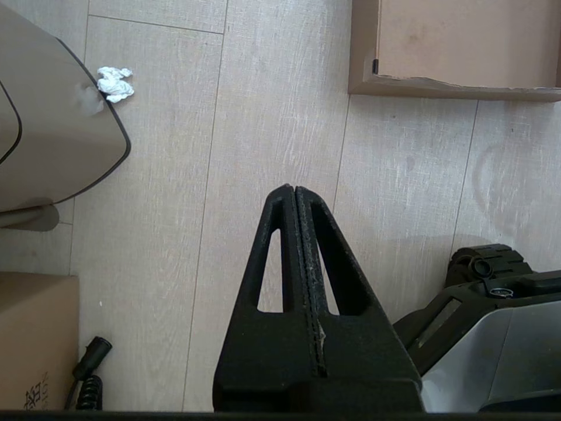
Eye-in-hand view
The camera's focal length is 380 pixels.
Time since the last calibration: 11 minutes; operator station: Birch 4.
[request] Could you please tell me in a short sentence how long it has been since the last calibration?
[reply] It has been 11 minutes since the last calibration.
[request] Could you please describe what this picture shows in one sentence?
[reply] A black gripper with its fingers closed points over a light wood-look floor, with cardboard boxes, a tan object with dark edging, a crumpled white piece of paper or tissue, and some black and grey equipment around it.
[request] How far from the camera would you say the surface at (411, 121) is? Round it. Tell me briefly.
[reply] Roughly 0.62 metres from the viewpoint.
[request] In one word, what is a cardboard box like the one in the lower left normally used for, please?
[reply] Storage
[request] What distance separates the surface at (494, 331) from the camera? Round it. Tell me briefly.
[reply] The camera is 0.38 metres from the surface at (494, 331).
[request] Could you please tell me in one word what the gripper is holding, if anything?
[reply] Nothing
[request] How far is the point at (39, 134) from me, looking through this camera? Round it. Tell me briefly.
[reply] The camera is 0.32 metres from the point at (39, 134).
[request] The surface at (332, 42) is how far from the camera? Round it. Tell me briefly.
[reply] 0.60 metres or so.
